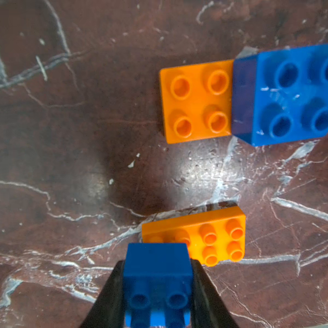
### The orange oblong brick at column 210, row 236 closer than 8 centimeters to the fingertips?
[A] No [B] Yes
B

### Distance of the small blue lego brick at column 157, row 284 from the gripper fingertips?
0.6 inches

